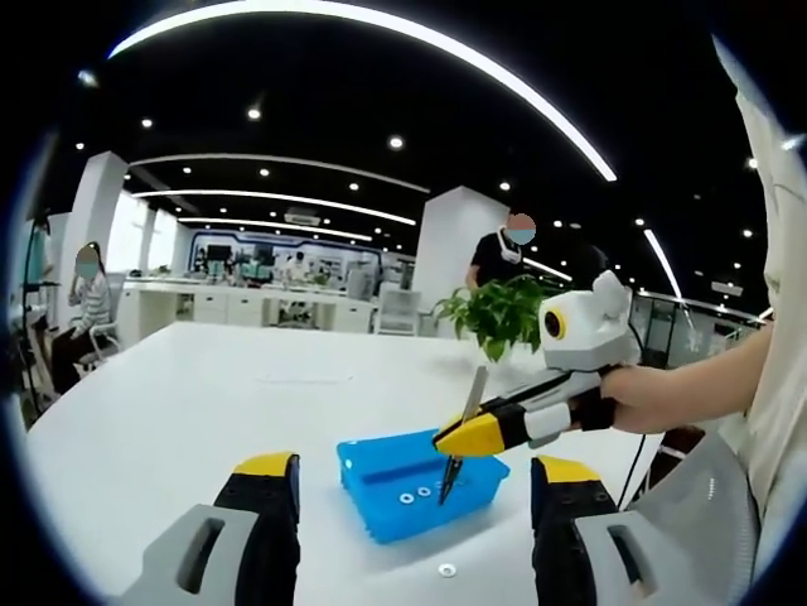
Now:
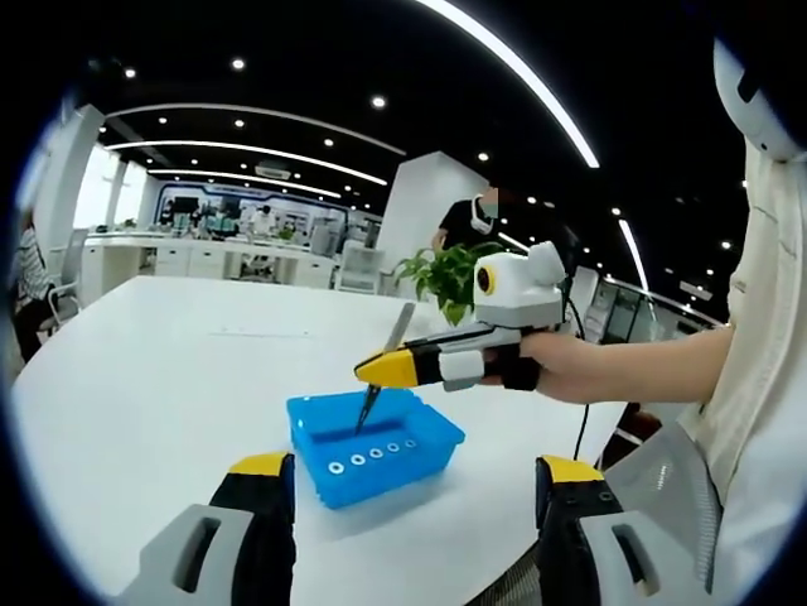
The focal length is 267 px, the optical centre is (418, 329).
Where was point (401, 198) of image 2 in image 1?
[430, 236]
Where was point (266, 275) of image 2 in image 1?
[305, 321]
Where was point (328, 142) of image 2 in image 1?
[353, 186]
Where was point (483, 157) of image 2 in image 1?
[505, 186]
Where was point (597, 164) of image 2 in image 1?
[614, 177]
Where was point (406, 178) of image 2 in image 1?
[433, 216]
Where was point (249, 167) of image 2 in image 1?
[278, 214]
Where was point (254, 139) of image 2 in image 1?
[280, 187]
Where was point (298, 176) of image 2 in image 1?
[327, 221]
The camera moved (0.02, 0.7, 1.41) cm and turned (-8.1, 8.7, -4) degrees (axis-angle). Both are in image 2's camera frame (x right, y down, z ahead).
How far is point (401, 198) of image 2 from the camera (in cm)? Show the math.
Same point in image 1: (430, 236)
Lens distortion: too large to triangulate
Depth by eye ≈ 354.3 cm
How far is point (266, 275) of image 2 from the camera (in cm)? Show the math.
Same point in image 1: (305, 321)
Lens distortion: too large to triangulate
Depth by eye ≈ 400.2 cm
